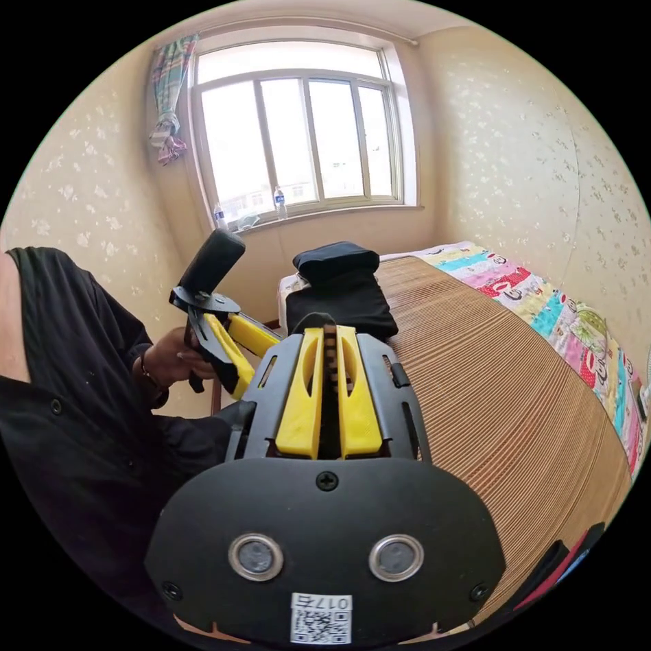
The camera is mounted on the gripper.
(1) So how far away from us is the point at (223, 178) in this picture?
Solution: 150.5 centimeters
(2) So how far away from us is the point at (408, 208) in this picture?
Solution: 198.4 centimeters
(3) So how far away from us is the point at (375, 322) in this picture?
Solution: 68.3 centimeters
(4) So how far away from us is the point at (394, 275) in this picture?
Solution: 122.1 centimeters
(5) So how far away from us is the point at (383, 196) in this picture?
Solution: 208.2 centimeters
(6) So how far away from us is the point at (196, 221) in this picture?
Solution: 151.3 centimeters
